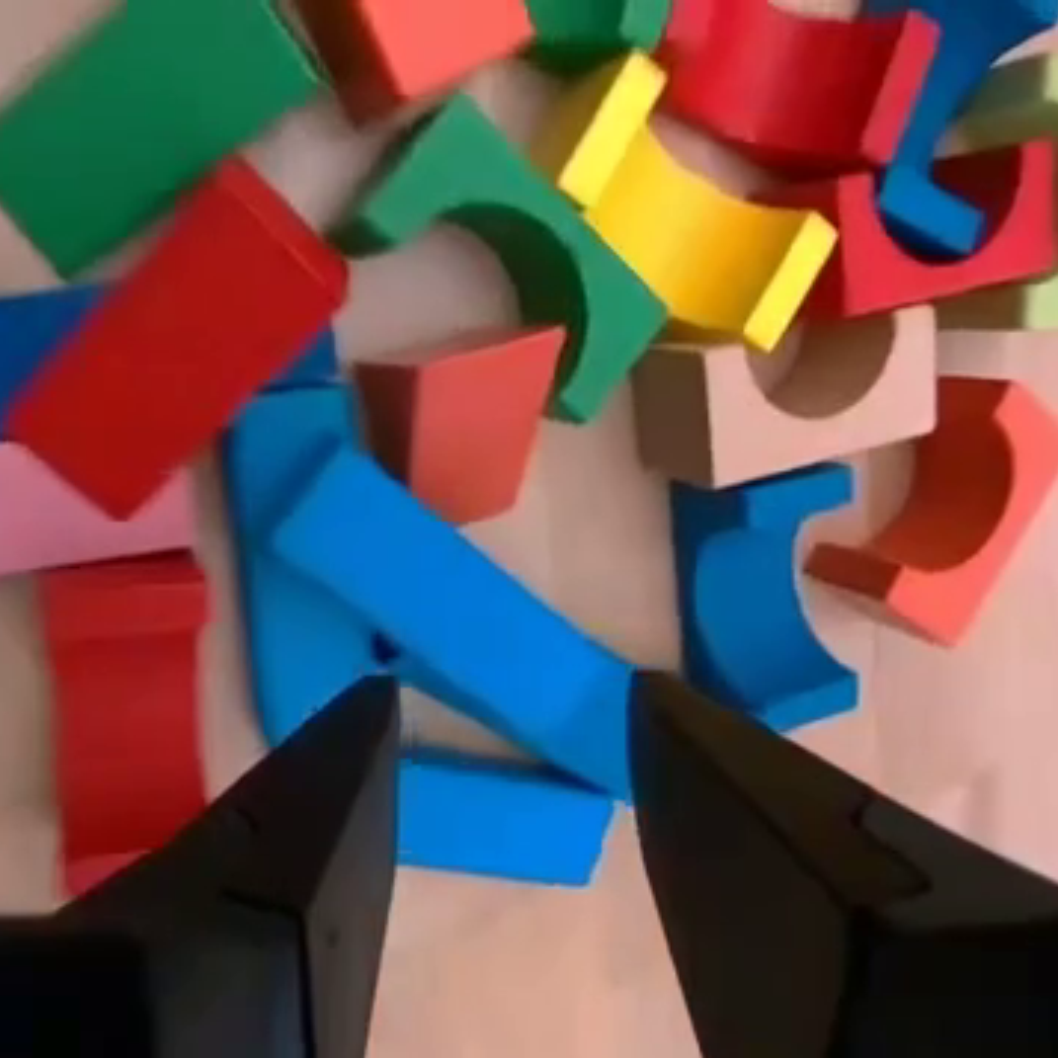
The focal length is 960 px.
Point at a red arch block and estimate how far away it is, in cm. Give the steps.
Position in the image: (994, 454)
Edges: (880, 605), (1016, 383)
Size in pixels = sqrt((1016 - 880)^2 + (605 - 383)^2) = 260 px
Physical size: about 6.2 cm
Depth = focal length * physical size / size in pixels = 960 * 6.2 / 260 = 22.9 cm
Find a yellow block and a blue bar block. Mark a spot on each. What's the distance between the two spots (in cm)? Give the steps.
Yellow block: at (724, 253), depth: about 20.9 cm
Blue bar block: at (502, 819), depth: about 22.2 cm
Gap in the image plane: about 13.6 cm
Depth gap = 22.2 - 20.9 = 1.3 cm
Distance = sqrt(gap in the image plane^2 + depth gap^2) = sqrt(13.6^2 + 1.3^2) = 13.7 cm
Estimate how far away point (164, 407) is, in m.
0.170
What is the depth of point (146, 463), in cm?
17.5
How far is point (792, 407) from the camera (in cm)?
21.3
